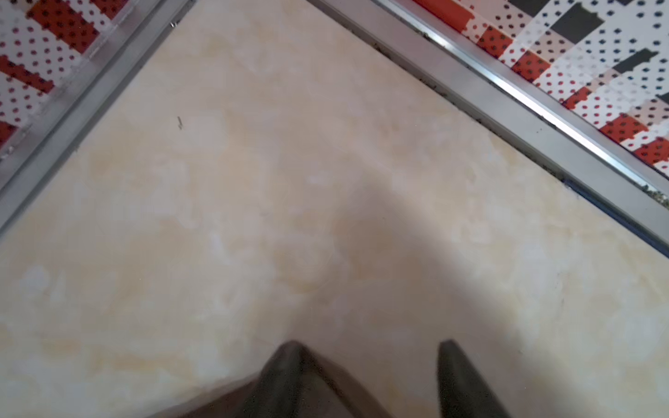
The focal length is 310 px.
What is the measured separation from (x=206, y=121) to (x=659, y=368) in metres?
0.31

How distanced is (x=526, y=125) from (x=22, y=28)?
32.2 cm

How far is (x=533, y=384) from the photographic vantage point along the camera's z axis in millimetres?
177

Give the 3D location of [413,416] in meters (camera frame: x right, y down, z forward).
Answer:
(0.044, 0.105, 0.175)

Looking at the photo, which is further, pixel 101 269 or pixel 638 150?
pixel 638 150

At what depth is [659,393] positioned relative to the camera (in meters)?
0.18

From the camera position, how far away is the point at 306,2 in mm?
191

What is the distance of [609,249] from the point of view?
0.18 metres

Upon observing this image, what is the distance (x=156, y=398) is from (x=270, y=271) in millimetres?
79

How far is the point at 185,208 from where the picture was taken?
7.16 inches

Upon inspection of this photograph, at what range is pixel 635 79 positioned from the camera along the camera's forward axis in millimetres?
169

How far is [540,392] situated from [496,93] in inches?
7.08

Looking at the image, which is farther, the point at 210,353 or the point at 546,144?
the point at 546,144

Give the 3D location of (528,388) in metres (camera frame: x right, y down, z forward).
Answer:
(0.112, 0.097, 0.177)

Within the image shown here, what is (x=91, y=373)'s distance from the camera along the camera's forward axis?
0.577 feet

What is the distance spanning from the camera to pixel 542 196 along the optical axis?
18.4 cm

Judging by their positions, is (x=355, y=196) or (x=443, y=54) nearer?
(x=355, y=196)

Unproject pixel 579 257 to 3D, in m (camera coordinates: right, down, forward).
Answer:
(0.153, 0.028, 0.182)

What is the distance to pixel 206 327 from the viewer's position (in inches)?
6.99

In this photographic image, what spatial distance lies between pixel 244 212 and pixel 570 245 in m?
0.20

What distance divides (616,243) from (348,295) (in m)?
0.17
